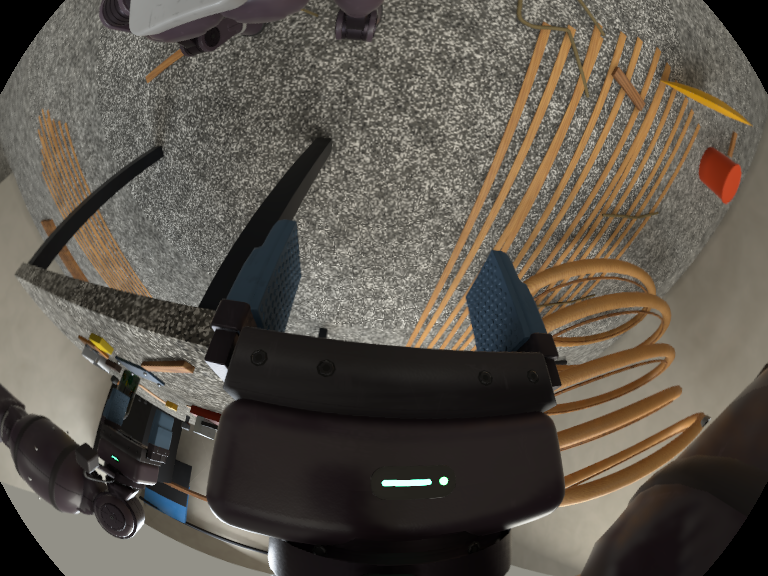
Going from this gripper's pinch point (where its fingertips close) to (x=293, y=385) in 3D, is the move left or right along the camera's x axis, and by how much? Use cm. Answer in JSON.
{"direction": "left", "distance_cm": 2.6}

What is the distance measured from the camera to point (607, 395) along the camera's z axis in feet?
4.034

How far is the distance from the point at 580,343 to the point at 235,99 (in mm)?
2348

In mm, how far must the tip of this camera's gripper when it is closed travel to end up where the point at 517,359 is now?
79

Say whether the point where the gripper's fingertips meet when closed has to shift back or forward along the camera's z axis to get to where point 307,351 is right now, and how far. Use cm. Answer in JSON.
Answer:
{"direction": "back", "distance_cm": 6.7}

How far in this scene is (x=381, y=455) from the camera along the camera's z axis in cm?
4.8

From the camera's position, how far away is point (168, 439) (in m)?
0.228

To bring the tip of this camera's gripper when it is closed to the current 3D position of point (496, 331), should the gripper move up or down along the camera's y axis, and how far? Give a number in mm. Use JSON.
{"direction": "down", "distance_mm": 33}

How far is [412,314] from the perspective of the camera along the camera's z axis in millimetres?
1507

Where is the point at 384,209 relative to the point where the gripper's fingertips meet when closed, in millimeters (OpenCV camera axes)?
(-2, -298, 863)

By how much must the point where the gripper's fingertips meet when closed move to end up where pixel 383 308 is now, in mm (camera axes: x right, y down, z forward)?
(-7, 129, 1338)

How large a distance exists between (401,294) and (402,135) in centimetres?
81.8

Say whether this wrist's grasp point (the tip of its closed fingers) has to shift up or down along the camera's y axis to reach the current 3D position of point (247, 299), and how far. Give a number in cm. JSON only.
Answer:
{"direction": "down", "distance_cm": 1.7}

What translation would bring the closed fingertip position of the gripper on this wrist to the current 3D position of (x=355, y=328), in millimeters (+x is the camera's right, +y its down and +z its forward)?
(-186, 271, 1500)

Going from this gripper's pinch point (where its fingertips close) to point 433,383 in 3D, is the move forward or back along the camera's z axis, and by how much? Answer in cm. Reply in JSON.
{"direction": "back", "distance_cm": 6.8}

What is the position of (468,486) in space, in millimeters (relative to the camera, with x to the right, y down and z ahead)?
(19, 45, 45)

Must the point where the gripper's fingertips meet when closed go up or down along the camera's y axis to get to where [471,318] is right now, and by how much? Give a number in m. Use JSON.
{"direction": "down", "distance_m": 0.030}

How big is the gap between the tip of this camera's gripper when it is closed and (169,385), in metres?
0.622

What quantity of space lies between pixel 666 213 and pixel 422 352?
1.851 meters

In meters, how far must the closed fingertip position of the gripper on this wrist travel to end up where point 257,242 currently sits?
0.325
